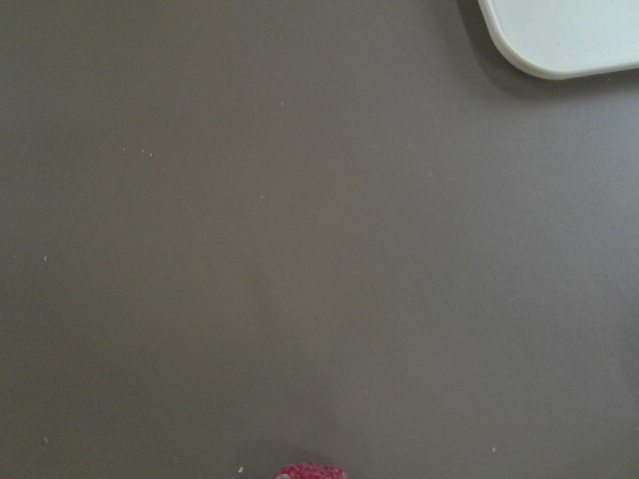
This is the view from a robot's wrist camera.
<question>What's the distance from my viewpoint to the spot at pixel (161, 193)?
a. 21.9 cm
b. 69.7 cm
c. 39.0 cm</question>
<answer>a.</answer>
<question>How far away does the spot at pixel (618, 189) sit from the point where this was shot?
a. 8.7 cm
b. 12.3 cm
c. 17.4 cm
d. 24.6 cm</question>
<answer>d.</answer>
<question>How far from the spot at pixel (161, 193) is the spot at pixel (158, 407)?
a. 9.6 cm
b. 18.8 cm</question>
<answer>a.</answer>
